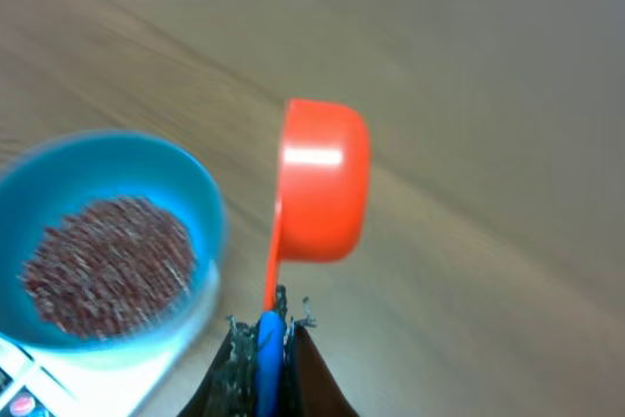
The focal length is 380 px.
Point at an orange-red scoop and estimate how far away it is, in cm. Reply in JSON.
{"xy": [323, 152], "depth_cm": 11.9}
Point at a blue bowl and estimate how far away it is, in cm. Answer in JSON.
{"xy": [104, 163], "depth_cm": 31.0}
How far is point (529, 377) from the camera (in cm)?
33.6
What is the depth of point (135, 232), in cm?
30.7
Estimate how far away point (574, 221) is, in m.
0.364
